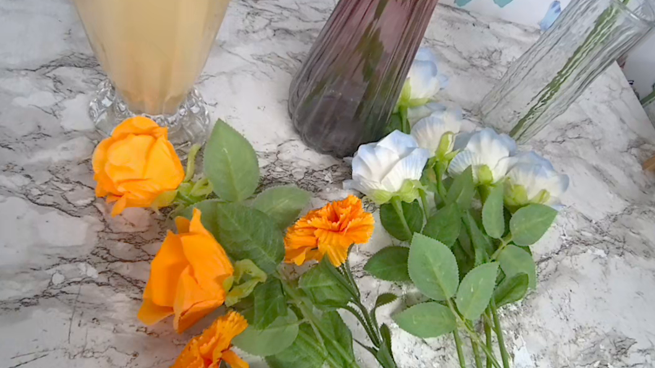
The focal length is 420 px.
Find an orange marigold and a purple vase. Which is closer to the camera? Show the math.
Orange marigold: pixel (337, 227), depth ≈ 29.2 cm
Purple vase: pixel (346, 88), depth ≈ 35.9 cm
Depths: 29.2 < 35.9
Closer: orange marigold
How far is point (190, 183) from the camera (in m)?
0.318
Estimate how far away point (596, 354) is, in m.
0.445
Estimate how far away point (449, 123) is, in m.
0.424
